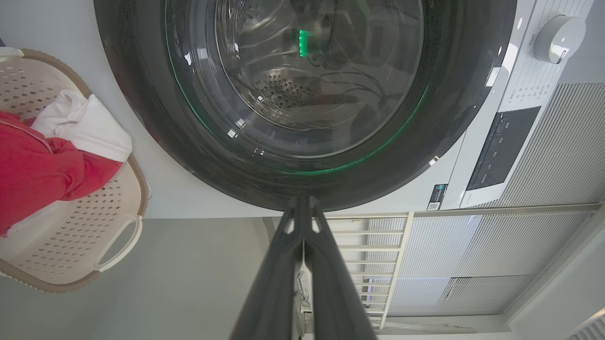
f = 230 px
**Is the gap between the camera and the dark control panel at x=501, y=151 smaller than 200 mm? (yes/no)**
No

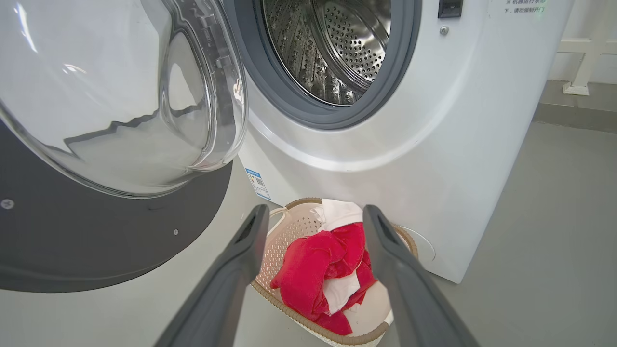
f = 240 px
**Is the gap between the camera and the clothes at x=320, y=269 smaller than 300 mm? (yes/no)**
No

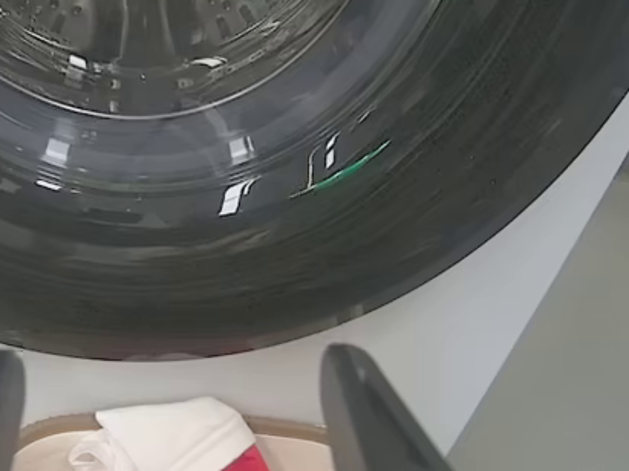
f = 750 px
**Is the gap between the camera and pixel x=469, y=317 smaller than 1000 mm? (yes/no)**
Yes

